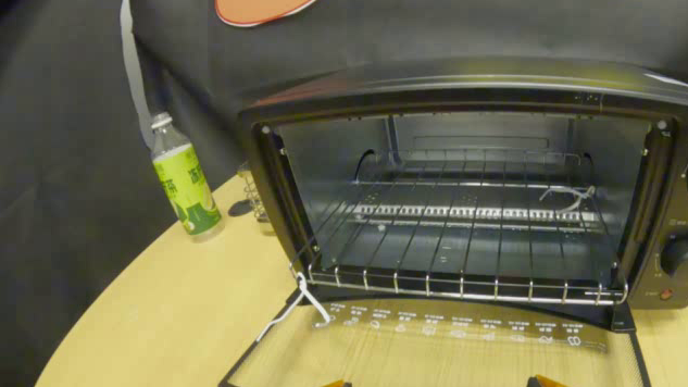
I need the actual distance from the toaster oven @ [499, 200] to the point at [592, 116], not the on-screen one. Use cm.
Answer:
About 18 centimeters
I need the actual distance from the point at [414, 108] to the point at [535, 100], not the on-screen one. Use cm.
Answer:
About 6 centimeters
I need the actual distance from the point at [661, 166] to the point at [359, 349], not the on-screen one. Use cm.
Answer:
About 24 centimeters
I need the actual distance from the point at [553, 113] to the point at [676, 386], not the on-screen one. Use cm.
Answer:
About 22 centimeters
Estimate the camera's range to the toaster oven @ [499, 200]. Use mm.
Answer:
About 318 millimeters
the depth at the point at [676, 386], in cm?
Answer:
About 12 centimeters
